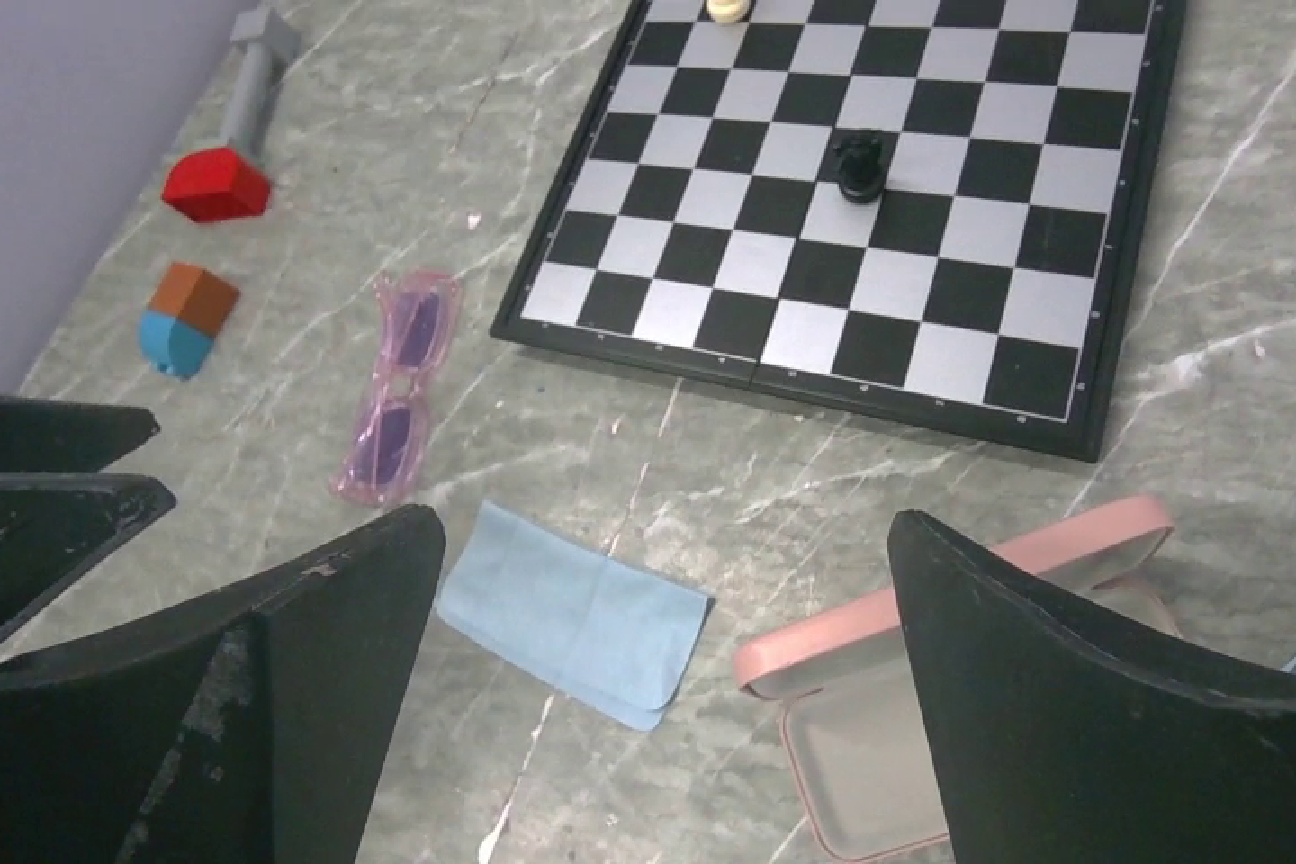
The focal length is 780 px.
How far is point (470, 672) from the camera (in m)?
0.400
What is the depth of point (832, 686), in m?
0.348
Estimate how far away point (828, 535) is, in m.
0.372
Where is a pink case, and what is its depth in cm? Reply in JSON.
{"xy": [825, 665], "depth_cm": 29.5}
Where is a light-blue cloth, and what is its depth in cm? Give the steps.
Position in the image: (582, 620)
Opposite edges: (541, 679), (597, 553)
Size in the image = sqrt((597 - 541)^2 + (679 - 553)^2) = 138 px
Real size: about 6.8 cm
Distance from the camera = focal length * real size / size in the image = 780 * 6.8 / 138 = 38.4 cm
